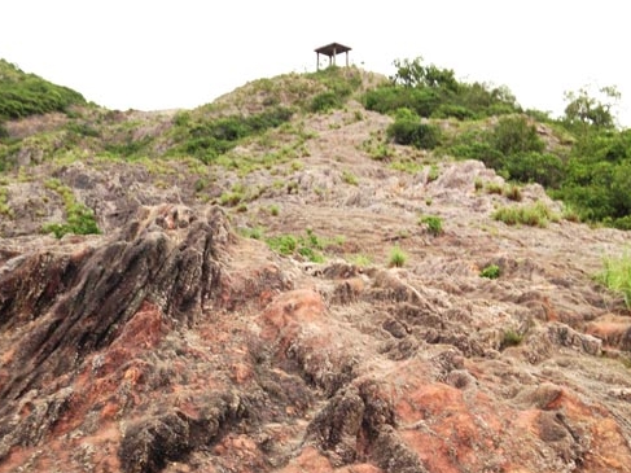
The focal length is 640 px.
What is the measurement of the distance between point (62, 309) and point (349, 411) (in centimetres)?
289

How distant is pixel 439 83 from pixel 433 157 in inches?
808

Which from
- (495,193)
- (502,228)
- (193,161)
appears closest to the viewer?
(502,228)

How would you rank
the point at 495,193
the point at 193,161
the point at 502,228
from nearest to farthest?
1. the point at 502,228
2. the point at 495,193
3. the point at 193,161

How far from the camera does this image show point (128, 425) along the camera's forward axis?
4243 mm

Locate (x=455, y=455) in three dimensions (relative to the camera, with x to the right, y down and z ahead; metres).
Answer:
(0.88, 1.37, 4.04)

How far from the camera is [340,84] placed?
47298mm

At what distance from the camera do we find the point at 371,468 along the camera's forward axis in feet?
12.8

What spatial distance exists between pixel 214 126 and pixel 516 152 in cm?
1776

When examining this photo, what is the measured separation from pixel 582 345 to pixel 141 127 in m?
41.3

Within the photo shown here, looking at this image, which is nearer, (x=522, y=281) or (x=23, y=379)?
(x=23, y=379)

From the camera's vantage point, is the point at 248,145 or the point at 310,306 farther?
the point at 248,145

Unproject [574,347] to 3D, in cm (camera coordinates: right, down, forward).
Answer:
(259, 111, 649)

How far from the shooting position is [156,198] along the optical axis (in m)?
22.9

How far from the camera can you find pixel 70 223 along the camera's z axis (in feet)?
63.8

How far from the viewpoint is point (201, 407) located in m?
4.42

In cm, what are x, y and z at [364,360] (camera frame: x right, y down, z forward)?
(40, 103, 528)

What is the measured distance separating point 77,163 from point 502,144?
18.8 metres

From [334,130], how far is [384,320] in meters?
29.7

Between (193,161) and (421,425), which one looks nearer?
(421,425)

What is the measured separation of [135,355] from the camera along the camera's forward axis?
16.3 feet

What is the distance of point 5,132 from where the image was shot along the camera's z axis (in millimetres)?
43517

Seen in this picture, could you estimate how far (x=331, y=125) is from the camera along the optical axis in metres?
36.5
